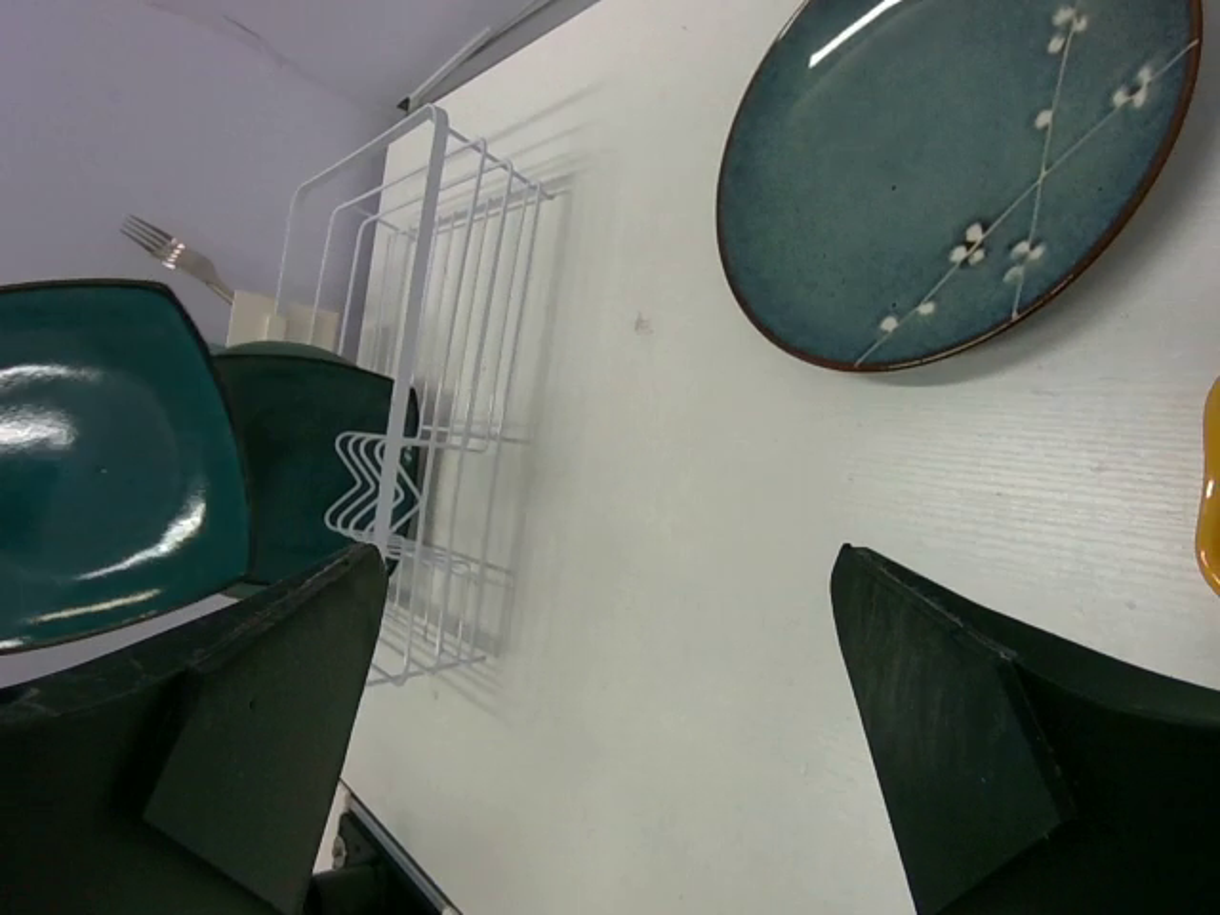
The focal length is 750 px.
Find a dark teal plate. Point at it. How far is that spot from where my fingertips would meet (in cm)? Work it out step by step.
Where the fingertips would meet: pixel (603, 560), depth ≈ 14.9 cm
Dark teal plate: pixel (124, 513), depth ≈ 39.7 cm
Forward = object depth - fingertip depth = 39.7 - 14.9 = 24.8 cm
Right of the fingertips ≈ -25.5 cm
Down from the fingertips ≈ 1.1 cm
Distance = √(forward² + right² + down²) = √(24.8² + (-25.5)² + 1.1²) = 35.6 cm
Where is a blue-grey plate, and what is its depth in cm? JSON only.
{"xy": [938, 157], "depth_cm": 32.7}
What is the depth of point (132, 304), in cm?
37.9
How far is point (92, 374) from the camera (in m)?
0.386
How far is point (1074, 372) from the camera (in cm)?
28.3
